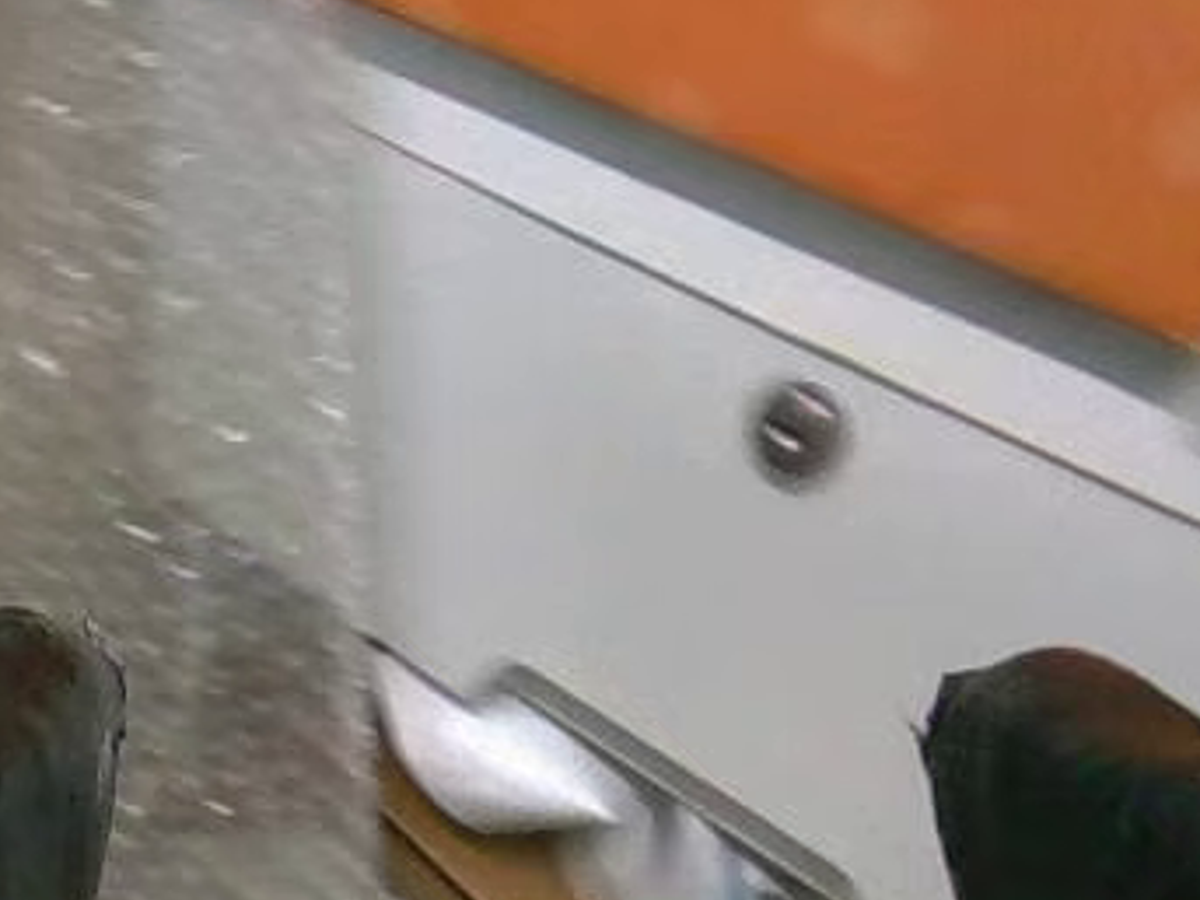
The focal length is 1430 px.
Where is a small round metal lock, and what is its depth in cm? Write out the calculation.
Position in the image: (799, 435)
Edges: (776, 389), (820, 477)
Size in pixels = √((820 − 776)² + (477 − 389)²) = 98 px
True size ≈ 2.0 cm
Depth = focal length × true size ÷ size in pixels = 1430 × 2.0 ÷ 98 = 29.2 cm
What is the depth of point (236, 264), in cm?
32.7
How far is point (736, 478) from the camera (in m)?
0.299
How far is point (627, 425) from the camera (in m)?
0.308
